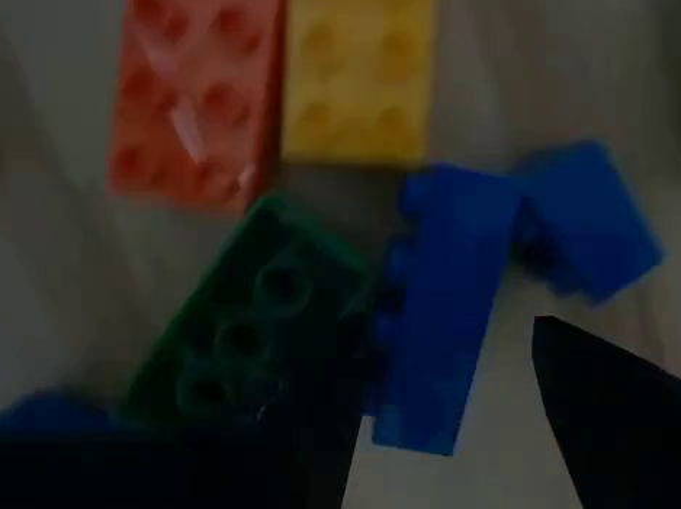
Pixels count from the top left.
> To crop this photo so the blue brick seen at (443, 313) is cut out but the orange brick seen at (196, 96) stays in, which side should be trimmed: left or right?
right
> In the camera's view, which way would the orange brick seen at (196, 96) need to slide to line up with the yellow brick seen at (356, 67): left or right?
right
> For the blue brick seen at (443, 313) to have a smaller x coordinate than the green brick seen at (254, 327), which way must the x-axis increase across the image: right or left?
left
